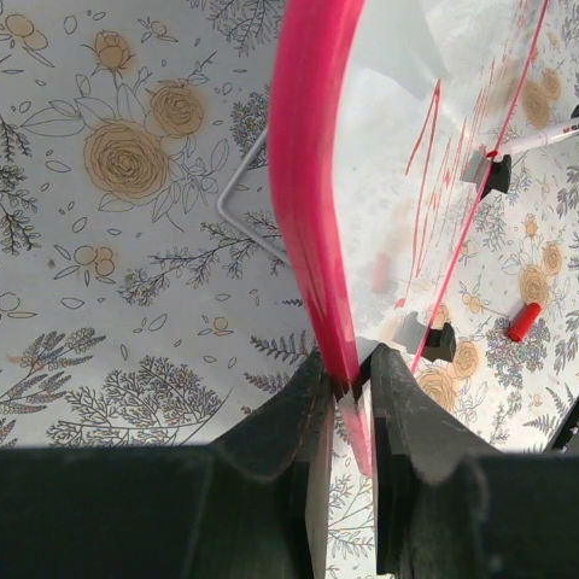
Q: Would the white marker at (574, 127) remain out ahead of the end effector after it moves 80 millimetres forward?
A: Yes.
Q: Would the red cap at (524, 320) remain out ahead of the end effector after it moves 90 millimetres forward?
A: Yes.
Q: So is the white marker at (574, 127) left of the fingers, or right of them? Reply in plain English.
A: Pretty sure it's right.
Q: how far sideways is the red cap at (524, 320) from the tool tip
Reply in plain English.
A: Looks like 130 millimetres to the right.
